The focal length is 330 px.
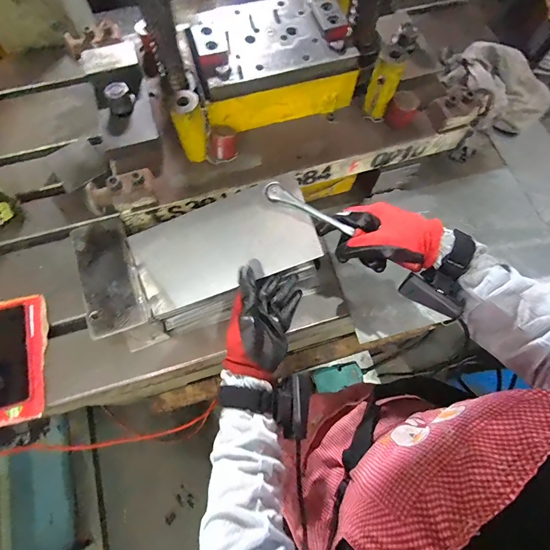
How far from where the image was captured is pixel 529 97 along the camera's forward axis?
708mm

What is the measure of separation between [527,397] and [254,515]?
0.25 metres

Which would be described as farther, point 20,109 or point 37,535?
point 37,535

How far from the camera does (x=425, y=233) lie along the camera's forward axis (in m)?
0.37

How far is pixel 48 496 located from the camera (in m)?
1.05

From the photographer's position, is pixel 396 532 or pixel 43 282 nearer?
pixel 396 532

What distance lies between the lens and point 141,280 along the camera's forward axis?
1.526ft

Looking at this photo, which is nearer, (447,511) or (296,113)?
(447,511)

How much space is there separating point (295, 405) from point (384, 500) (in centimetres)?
16.5

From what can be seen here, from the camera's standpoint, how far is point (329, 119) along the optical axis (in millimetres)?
536

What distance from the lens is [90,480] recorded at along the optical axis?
1.24 meters

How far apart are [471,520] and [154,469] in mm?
1521

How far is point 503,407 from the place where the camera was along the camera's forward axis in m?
0.23

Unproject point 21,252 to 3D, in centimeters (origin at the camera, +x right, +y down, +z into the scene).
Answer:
(-46.5, -4.2, 59.7)

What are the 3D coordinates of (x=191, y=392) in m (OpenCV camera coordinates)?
(-0.316, 0.446, 1.235)

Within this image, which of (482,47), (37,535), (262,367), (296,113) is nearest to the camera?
(262,367)

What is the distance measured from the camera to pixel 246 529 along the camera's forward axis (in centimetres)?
29.0

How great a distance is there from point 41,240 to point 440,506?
0.71 metres

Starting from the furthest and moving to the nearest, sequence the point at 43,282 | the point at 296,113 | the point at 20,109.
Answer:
the point at 20,109 > the point at 43,282 > the point at 296,113

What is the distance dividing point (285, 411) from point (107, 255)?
1.058ft

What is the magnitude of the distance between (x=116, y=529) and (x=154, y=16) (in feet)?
5.45

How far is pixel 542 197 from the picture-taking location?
64.6cm

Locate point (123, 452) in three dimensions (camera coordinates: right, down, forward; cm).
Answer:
(-63.8, 74.6, 136.4)
